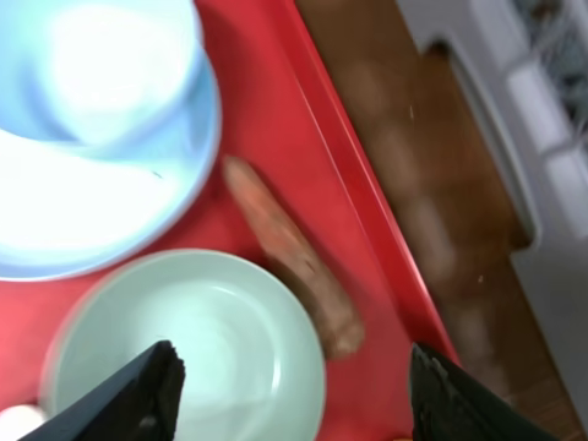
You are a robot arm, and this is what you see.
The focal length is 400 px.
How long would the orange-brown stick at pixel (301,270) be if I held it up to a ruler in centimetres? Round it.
About 12 centimeters
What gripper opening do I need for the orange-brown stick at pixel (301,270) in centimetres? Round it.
About 2 centimeters
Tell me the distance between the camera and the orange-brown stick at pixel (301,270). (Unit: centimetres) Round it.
About 21 centimeters
